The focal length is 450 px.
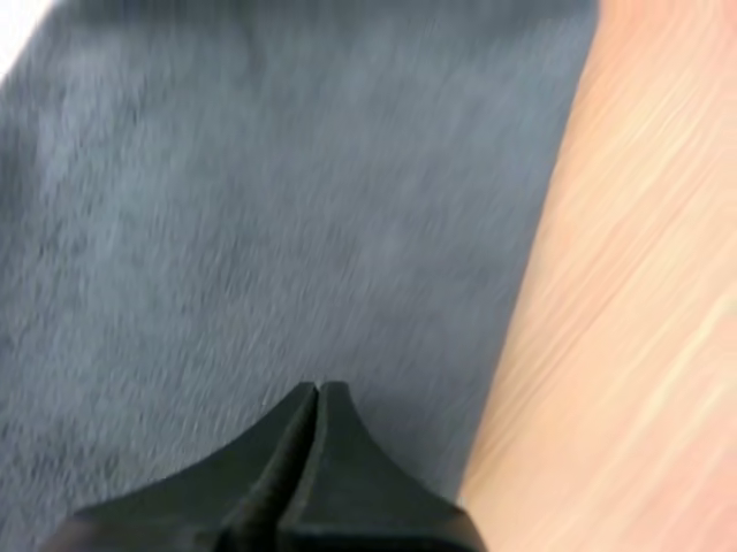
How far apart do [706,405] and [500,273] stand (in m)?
0.078

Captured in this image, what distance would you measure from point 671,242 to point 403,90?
0.111 m

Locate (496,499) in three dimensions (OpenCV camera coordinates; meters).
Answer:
(0.039, 0.070, 0.140)

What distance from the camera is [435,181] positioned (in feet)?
0.522

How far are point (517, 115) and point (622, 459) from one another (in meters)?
0.125

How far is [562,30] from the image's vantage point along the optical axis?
6.86 inches

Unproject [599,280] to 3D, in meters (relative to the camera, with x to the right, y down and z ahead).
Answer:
(0.079, 0.000, 0.155)

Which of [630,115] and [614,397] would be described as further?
[630,115]

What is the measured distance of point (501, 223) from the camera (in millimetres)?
159

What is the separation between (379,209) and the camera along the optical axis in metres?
0.153

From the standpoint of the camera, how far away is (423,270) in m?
0.150

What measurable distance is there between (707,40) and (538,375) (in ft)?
0.490

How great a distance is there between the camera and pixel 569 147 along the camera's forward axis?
0.548 ft

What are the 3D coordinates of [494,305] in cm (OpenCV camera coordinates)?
(4.1, 0.9, 15.3)

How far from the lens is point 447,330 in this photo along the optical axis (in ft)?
0.482

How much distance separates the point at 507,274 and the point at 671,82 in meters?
0.103

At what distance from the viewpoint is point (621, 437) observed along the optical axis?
0.142 m

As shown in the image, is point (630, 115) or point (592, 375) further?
point (630, 115)

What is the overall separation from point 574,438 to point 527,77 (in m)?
0.132

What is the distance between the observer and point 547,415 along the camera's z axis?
0.145 m
